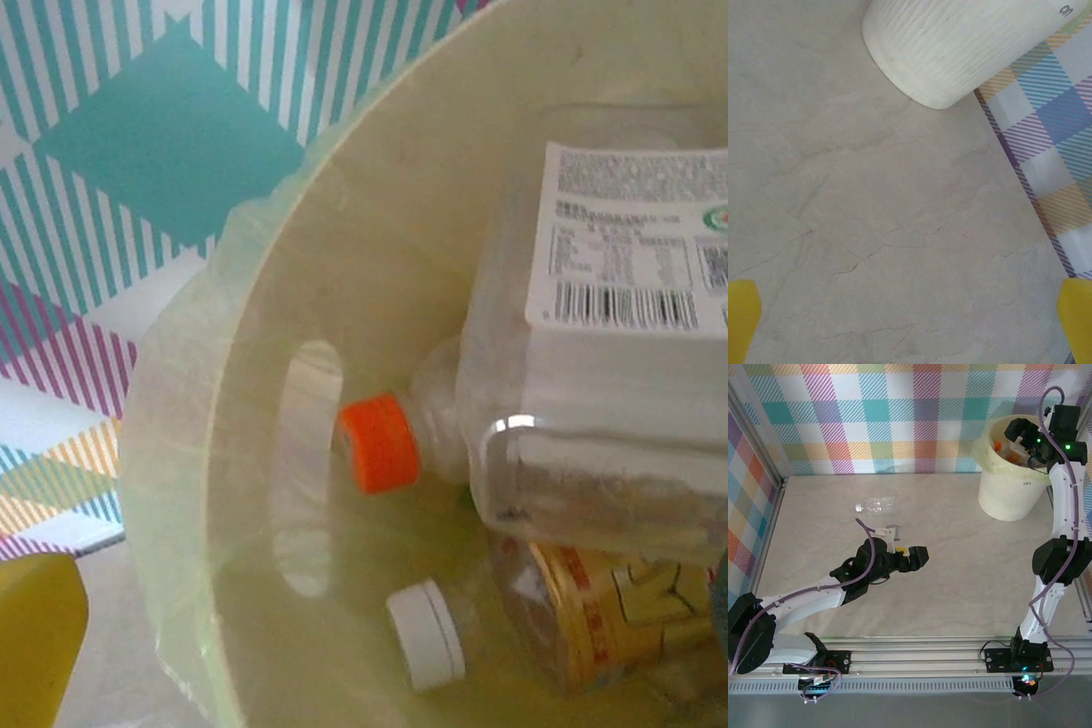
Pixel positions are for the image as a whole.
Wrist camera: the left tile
* **lateral correction for the orange cap at 381,442:** 0.4 cm left.
* **remaining end effector advance to the orange cap at 381,442:** 9.6 cm.
